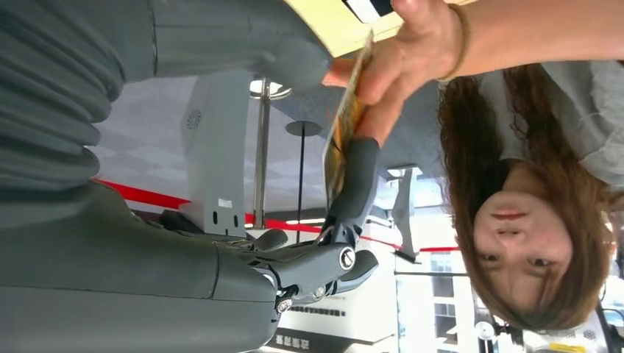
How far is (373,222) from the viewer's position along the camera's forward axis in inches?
240.83

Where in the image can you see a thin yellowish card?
(342, 140)
